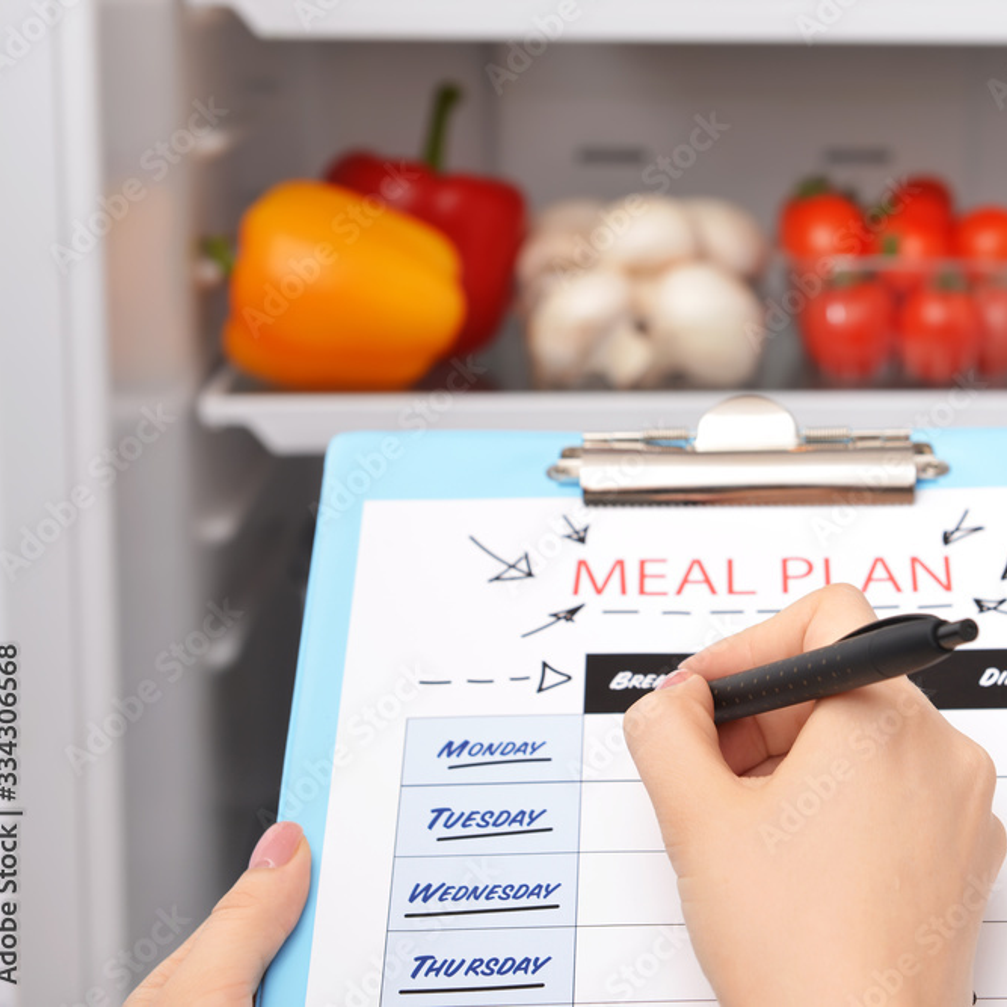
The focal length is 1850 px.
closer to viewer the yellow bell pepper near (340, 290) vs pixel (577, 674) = pixel (577, 674)
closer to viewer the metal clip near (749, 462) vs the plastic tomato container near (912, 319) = the metal clip
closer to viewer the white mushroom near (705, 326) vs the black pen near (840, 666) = the black pen
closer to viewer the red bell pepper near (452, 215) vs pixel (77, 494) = pixel (77, 494)
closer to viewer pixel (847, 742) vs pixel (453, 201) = pixel (847, 742)
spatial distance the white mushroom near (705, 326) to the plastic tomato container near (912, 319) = 8.3 centimeters
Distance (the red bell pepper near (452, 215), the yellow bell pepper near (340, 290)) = 9.5 centimeters
